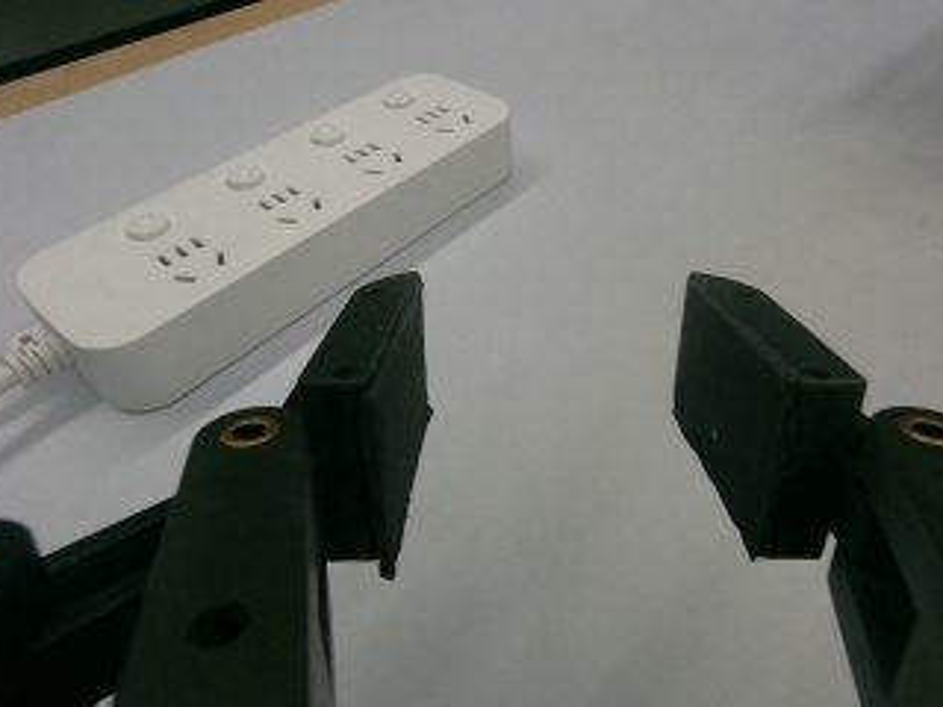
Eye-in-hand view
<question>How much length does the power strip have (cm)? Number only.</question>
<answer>19.2</answer>
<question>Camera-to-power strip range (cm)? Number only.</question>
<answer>21.1</answer>
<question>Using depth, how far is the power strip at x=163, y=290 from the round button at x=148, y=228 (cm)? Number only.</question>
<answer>3.5</answer>
